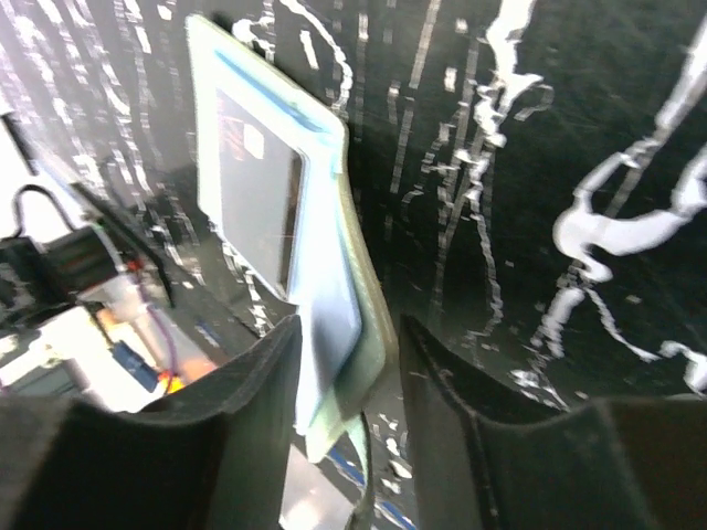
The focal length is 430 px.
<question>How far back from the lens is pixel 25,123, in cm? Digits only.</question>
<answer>52.4</answer>
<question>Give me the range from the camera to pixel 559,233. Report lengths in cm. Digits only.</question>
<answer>10.7</answer>
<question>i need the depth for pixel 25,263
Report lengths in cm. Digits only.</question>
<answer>38.9</answer>
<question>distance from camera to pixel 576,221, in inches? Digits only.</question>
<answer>4.0</answer>
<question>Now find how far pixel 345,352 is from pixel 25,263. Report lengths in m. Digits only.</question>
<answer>0.398</answer>
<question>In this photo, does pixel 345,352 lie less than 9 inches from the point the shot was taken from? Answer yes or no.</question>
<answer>yes</answer>
